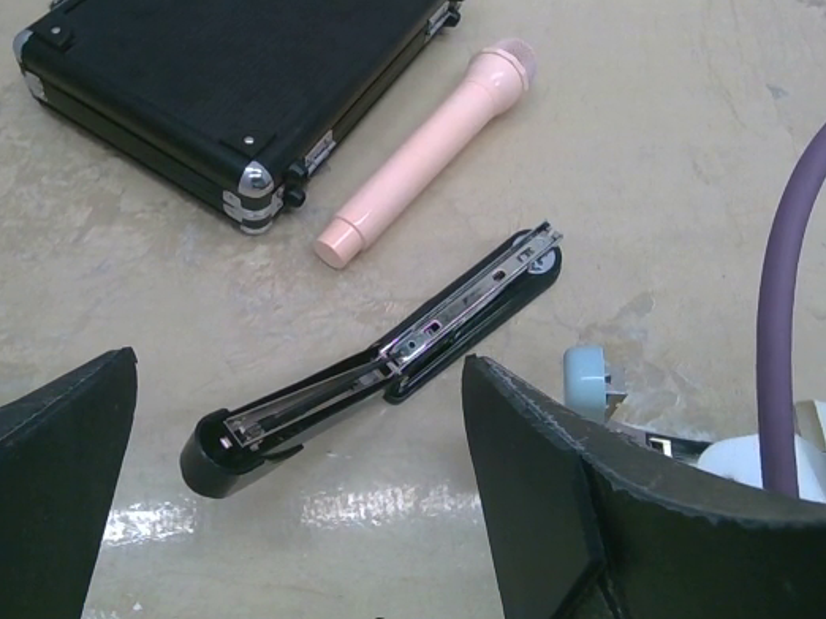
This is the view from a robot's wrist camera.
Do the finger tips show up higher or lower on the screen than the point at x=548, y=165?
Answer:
The finger tips are lower in the frame.
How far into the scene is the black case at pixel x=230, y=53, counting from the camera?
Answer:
Estimated at 0.406 meters.
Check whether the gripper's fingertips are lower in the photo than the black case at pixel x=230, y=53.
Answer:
Yes.
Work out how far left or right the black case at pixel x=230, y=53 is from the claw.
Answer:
Probably 0.057 meters left.
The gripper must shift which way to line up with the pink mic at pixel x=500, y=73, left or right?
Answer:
The answer is right.
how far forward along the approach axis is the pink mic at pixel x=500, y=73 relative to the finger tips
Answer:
0.320 meters or so.
